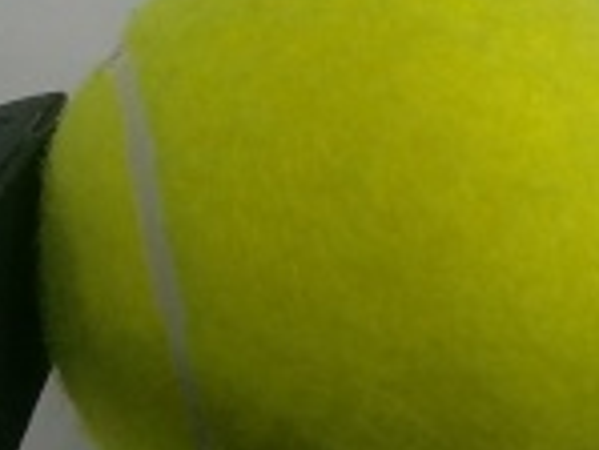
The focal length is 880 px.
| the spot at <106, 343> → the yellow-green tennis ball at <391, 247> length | 27 millimeters. |
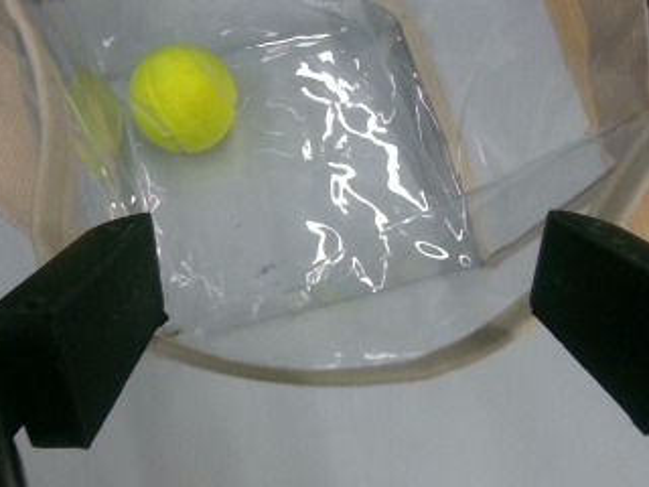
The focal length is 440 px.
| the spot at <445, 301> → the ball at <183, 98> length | 224 millimeters. |
